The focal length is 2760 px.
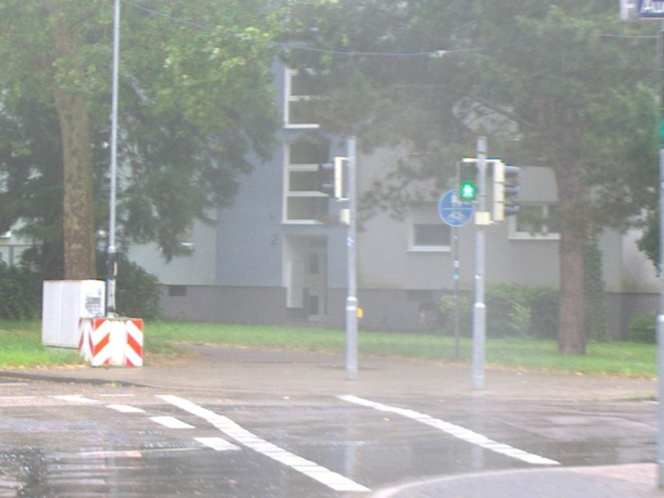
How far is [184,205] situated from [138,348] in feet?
93.8

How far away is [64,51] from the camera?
50378 millimetres

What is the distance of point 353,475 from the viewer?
67.3 ft

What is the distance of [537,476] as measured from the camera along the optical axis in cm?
2063

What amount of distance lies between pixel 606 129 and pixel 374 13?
558 cm

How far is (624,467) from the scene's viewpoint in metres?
21.8

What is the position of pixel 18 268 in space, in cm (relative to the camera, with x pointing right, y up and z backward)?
(-818, -50, -7191)

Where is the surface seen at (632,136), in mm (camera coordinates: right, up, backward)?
(4726, 1759, -43769)

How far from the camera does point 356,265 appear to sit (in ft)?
260

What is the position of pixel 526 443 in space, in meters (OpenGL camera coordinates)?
(1.77, -1.77, -25.24)

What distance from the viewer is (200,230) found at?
7448 centimetres

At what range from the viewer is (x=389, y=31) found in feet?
159

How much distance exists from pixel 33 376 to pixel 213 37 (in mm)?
6944

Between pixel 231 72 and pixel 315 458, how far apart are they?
72.6 feet

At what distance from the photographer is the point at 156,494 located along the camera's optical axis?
4285cm

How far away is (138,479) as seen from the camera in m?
42.8

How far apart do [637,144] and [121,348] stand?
8.74 meters

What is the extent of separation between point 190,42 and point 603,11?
22.5 feet
